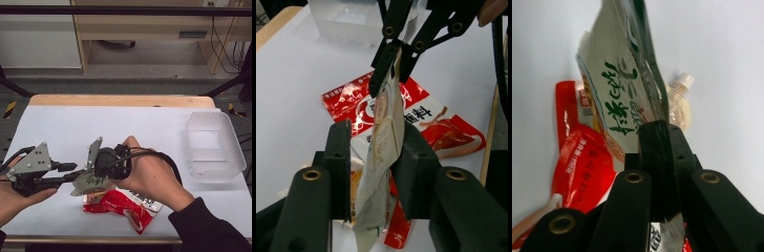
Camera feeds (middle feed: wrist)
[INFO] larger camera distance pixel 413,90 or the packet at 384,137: Pixel 413,90
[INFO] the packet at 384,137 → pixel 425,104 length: 11.7 in
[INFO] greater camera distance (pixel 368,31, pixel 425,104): Pixel 368,31
